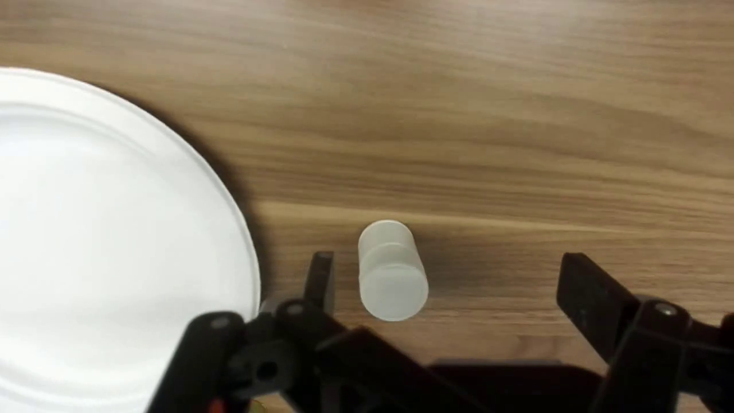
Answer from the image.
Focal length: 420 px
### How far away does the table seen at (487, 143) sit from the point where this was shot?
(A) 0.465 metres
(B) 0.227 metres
B

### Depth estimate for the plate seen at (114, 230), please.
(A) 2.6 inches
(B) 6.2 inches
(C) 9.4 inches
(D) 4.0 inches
C

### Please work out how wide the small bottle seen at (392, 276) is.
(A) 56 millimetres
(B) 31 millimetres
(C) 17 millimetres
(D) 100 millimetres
B

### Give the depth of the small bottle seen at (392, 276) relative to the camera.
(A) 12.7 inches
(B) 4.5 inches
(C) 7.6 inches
C

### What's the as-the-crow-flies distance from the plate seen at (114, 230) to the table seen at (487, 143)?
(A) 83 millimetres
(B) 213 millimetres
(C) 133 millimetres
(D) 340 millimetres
B

